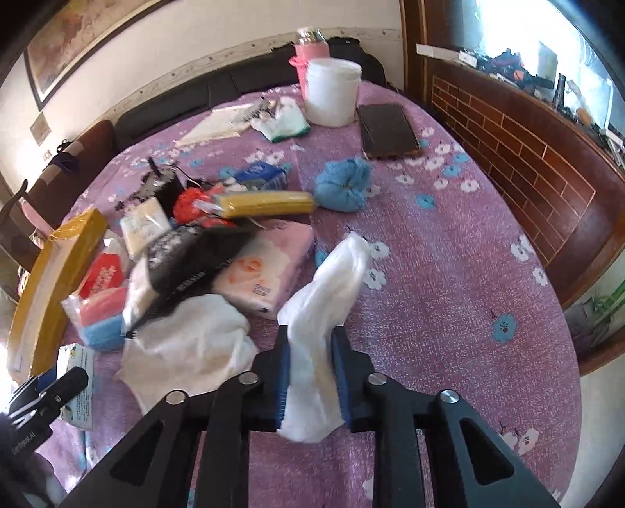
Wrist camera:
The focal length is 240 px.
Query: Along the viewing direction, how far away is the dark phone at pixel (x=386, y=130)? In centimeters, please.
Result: 28.3
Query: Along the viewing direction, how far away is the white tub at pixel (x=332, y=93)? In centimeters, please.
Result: 28.4
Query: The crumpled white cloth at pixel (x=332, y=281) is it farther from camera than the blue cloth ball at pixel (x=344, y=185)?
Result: no
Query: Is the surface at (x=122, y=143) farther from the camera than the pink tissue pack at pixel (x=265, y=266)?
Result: yes
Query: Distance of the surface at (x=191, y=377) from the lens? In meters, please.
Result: 0.136
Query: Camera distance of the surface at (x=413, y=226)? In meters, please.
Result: 0.200
